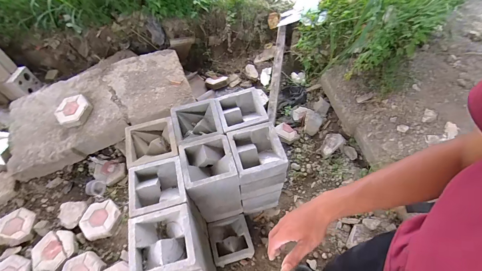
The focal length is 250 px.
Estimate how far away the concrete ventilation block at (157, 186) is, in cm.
94.1
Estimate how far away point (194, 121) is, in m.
1.046
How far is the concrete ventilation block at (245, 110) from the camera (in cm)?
111.0
